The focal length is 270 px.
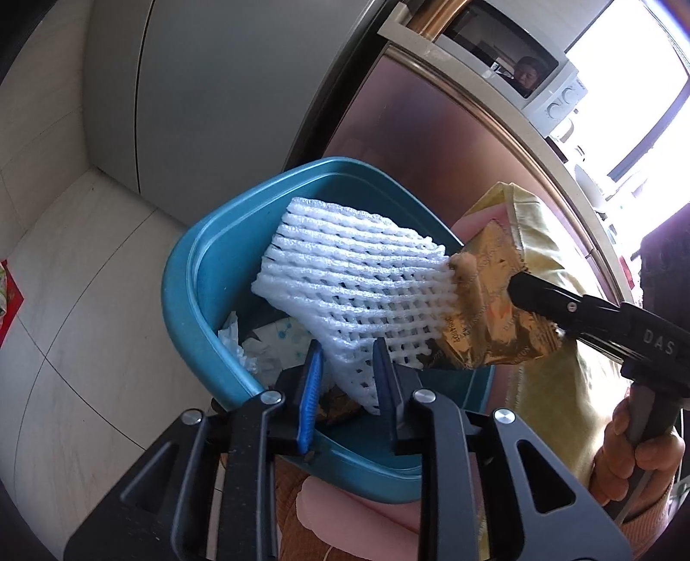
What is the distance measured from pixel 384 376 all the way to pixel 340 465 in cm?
4.0

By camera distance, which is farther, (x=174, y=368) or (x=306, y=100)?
(x=174, y=368)

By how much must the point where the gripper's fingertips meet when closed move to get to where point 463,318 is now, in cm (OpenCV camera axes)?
(6.6, -1.2, 0.9)

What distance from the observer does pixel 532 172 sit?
1.402ft

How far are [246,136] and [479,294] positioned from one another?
528mm

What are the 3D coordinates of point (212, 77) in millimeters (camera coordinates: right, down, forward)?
(-271, -404, 364)

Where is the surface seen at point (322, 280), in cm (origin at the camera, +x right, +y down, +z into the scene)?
(-1.3, 0.0, 13.3)

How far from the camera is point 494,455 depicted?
53mm

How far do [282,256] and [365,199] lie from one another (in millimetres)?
107

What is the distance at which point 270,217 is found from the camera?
0.163 metres

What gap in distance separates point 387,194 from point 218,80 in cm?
46.4

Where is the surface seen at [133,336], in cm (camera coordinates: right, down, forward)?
(-59.2, 15.9, 54.4)

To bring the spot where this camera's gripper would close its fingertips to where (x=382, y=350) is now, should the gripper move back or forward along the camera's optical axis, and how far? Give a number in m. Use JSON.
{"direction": "back", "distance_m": 0.021}

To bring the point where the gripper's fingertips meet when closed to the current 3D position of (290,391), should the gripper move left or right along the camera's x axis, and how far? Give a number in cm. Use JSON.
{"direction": "left", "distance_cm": 1.9}

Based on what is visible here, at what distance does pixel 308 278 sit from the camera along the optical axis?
0.131 meters

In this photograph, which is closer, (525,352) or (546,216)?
(525,352)

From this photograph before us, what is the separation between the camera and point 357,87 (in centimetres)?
43.3

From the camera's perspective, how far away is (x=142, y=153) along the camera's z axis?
0.547 m

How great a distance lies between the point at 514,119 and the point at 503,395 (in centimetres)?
49.5

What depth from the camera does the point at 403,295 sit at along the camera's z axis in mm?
142

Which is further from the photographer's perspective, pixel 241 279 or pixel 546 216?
pixel 546 216

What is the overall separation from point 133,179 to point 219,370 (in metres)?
0.961

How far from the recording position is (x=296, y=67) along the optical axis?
0.338 metres

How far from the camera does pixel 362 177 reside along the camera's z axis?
7.90 inches

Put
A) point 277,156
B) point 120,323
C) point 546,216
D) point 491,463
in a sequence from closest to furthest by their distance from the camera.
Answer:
point 491,463, point 546,216, point 277,156, point 120,323

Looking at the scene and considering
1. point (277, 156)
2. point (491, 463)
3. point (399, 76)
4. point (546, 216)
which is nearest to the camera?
point (491, 463)

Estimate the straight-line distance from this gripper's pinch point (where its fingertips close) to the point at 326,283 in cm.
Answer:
3.5
